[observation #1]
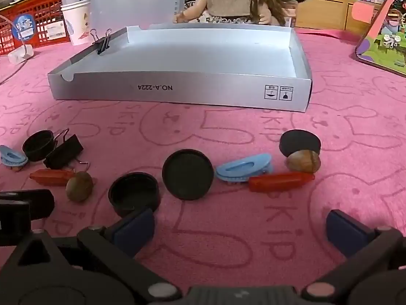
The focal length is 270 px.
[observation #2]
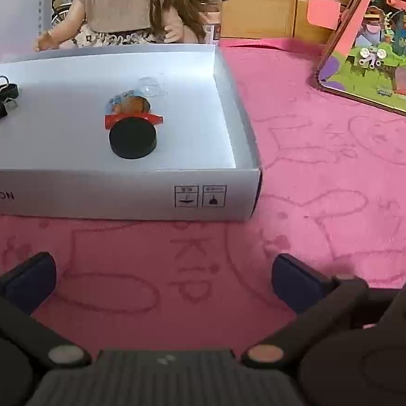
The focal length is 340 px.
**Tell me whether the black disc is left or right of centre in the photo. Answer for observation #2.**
Left

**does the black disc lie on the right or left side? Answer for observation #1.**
Right

